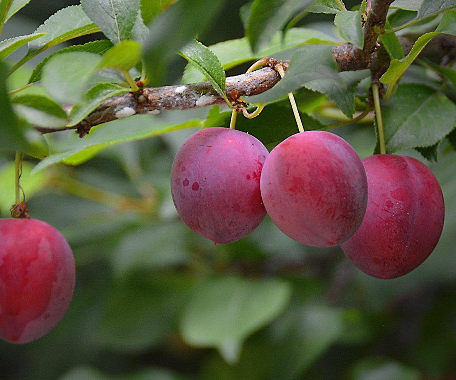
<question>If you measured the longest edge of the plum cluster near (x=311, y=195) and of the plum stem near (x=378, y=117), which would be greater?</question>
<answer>The plum cluster is the bigger object.</answer>
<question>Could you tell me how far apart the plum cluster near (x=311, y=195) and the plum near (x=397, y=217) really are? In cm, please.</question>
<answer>roughly 3.4 cm</answer>
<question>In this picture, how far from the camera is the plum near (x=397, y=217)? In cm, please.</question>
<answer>Somewhere near 23.9 cm.</answer>
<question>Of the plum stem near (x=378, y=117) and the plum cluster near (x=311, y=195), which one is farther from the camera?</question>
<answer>The plum stem is the farther one.</answer>
